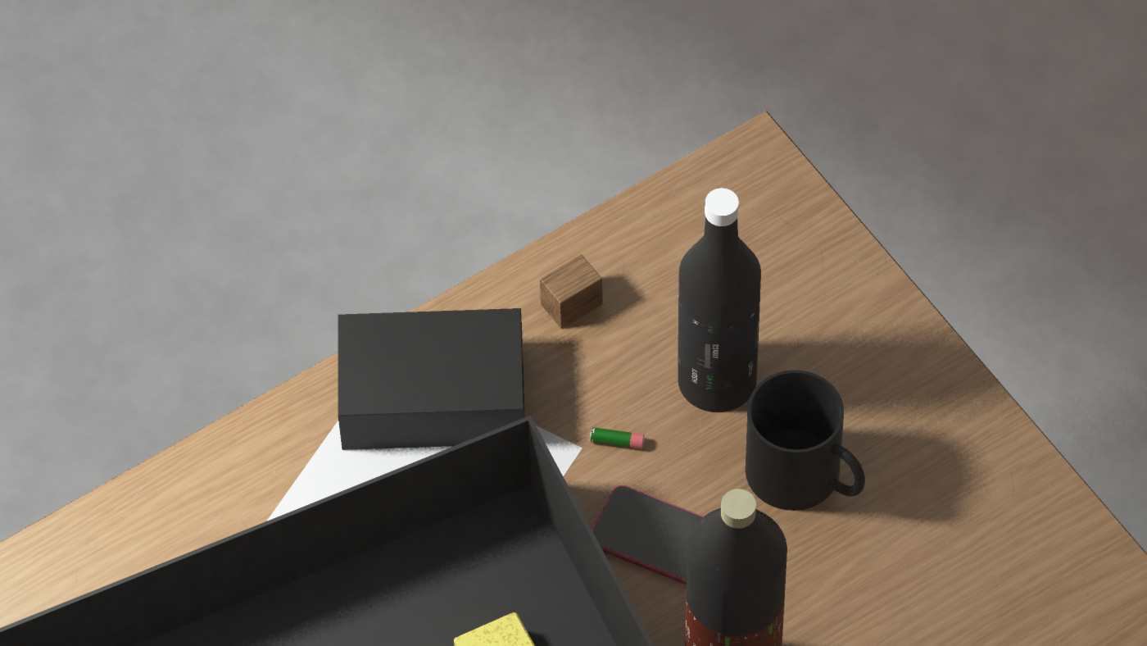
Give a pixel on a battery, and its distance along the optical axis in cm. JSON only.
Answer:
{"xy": [617, 438], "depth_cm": 397.8}

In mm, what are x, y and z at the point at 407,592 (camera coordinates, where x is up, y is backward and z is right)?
(-251, -3902, -155)

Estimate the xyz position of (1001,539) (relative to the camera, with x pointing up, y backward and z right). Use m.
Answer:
(-0.202, -3.927, 0.401)

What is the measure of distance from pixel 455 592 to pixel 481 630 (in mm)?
71

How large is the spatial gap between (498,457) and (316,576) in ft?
0.670

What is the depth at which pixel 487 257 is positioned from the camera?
16.065 feet

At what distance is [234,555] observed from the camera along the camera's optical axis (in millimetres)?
3826

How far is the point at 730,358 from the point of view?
3928 mm

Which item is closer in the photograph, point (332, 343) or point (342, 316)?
point (342, 316)

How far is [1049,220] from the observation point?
4.913 metres

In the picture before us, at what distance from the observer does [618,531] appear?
3.928 meters

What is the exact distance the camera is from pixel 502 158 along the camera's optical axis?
497.3 centimetres

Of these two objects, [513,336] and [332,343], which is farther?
[332,343]

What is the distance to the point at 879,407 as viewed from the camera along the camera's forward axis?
4.008 metres

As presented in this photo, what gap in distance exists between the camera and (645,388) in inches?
158.36

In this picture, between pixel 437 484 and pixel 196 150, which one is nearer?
pixel 437 484

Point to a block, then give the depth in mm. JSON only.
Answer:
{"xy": [571, 291], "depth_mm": 4028}

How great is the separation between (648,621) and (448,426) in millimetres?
270

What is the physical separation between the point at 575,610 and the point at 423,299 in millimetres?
1036
